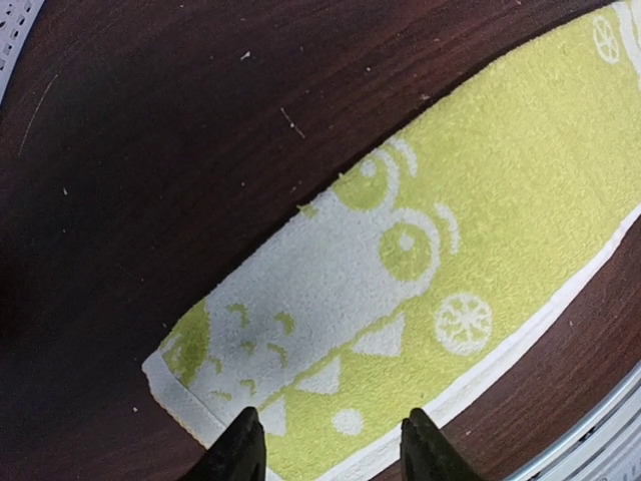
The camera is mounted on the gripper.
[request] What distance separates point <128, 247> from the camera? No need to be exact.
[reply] 0.15 m
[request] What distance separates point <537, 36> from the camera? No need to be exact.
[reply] 0.14 m
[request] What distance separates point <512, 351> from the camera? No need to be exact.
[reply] 0.15 m
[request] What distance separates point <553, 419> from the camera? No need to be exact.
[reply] 0.16 m
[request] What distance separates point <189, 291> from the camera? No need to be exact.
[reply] 0.15 m
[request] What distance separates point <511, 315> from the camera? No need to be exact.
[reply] 0.15 m
